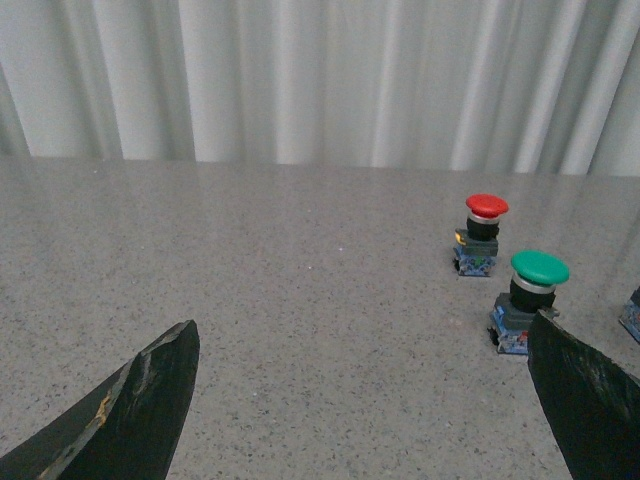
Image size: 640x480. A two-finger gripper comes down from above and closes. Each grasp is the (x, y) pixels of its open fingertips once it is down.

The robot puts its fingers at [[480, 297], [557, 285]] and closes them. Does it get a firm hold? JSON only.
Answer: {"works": true}

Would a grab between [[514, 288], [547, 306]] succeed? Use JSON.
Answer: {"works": false, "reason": "too_narrow"}

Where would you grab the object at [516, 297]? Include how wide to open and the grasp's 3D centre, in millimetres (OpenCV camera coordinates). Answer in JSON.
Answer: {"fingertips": [[487, 284], [573, 312]], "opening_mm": 59, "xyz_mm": [153, 38, 290]}

